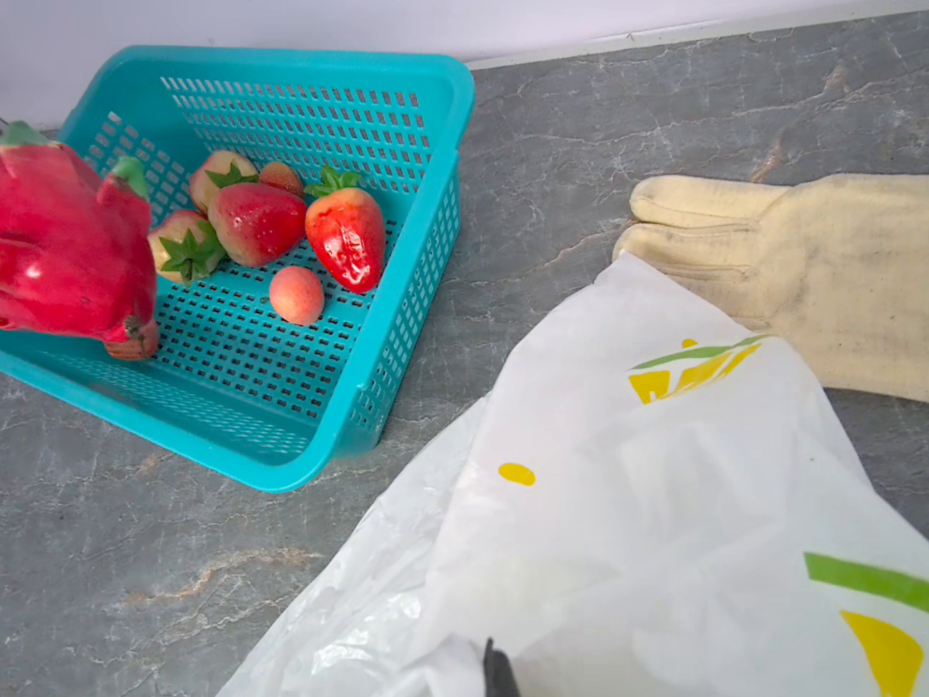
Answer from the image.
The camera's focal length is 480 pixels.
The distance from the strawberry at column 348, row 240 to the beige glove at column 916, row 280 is 36.4 centimeters.
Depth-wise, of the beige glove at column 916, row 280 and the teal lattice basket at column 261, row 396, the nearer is the beige glove.
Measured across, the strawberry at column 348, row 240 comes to 6.0 centimeters.
